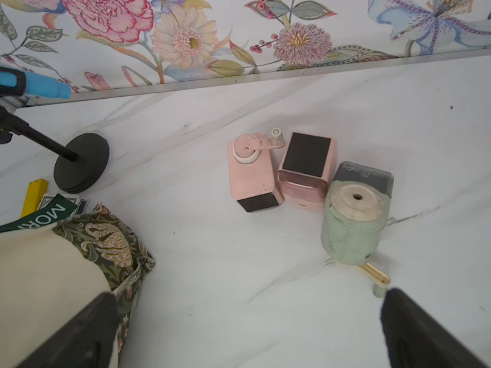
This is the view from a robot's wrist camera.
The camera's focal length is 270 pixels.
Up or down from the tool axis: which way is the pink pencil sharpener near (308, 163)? You'd move down.
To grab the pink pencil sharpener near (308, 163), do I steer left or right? Looks like right.
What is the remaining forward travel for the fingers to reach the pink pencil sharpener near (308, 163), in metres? 0.187 m from the fingertips.
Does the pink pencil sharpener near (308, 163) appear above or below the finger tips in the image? The pink pencil sharpener near (308, 163) appears above the finger tips in the image.
